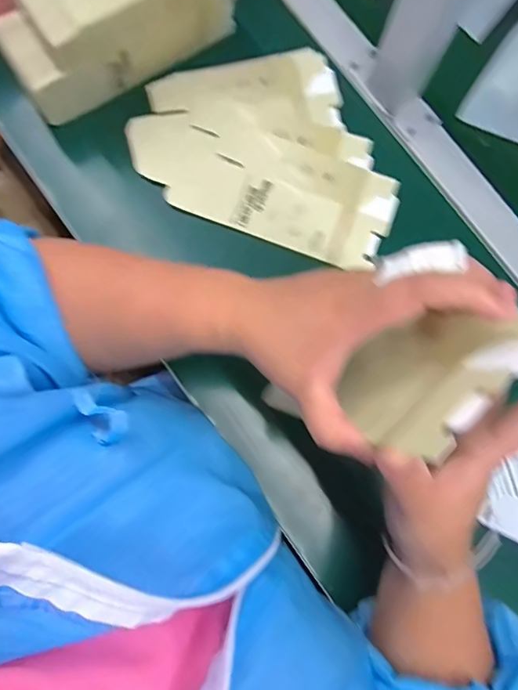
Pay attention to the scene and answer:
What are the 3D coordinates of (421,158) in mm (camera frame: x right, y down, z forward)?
(151, -173, 427)

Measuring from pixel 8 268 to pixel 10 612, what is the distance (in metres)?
0.19

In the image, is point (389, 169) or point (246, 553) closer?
point (246, 553)

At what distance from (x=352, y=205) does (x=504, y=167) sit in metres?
0.17

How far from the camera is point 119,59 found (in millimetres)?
388

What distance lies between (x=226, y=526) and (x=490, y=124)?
1.436 feet

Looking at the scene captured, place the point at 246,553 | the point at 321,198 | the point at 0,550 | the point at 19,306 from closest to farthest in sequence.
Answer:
1. the point at 0,550
2. the point at 246,553
3. the point at 19,306
4. the point at 321,198

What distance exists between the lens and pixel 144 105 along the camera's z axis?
41.6 cm

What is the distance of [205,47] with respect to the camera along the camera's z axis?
0.43 meters

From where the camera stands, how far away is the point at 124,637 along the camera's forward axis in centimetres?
17.7

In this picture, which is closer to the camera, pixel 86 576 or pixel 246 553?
pixel 86 576

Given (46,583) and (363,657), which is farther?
(363,657)

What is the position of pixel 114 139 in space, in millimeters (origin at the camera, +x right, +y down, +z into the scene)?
(-131, -185, 412)

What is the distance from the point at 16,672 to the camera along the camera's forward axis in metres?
0.15

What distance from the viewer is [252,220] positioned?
0.40m

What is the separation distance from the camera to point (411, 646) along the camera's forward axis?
0.27 m

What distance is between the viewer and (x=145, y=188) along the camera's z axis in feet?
1.33

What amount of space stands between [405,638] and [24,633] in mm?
224

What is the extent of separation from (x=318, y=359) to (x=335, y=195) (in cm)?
23.1

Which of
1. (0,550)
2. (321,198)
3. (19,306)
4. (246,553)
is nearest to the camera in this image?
(0,550)

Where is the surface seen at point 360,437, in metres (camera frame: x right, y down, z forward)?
(0.050, 0.046, 0.224)

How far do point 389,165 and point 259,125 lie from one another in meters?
0.12

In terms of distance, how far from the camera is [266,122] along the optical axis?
419 millimetres
